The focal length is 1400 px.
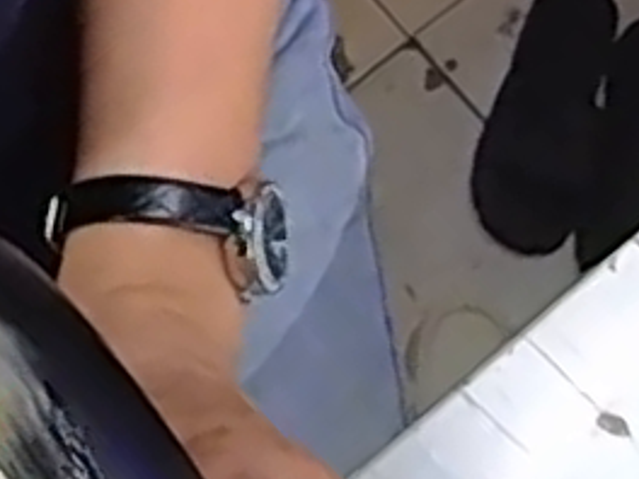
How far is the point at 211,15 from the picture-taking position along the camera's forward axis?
0.35m

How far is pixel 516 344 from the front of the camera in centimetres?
41.6

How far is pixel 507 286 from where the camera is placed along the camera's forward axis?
1.21 metres

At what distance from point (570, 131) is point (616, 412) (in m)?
0.83

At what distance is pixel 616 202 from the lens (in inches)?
47.23

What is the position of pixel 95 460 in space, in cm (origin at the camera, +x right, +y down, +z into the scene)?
(-3.3, 3.3, 21.4)

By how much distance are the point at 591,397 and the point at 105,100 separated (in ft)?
0.55

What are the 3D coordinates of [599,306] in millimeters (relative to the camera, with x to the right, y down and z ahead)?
(84, 20, 415)

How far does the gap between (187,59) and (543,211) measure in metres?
0.90

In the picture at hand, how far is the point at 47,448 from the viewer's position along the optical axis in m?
0.21

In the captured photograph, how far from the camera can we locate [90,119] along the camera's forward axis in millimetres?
344

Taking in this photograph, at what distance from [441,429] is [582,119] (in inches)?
32.90

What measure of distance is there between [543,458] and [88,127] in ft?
0.54

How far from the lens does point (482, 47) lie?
127.1cm

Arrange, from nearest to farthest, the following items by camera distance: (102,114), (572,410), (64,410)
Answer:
(64,410), (102,114), (572,410)

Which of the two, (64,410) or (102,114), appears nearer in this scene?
(64,410)

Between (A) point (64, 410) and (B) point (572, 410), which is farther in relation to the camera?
(B) point (572, 410)

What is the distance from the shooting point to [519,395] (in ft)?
1.35

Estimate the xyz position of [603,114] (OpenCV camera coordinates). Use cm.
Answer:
(24.8, -10.9, 120.8)

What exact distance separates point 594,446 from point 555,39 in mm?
869

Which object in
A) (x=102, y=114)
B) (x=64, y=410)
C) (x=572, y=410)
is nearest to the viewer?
(x=64, y=410)

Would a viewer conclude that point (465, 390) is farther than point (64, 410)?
Yes

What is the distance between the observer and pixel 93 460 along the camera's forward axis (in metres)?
0.21
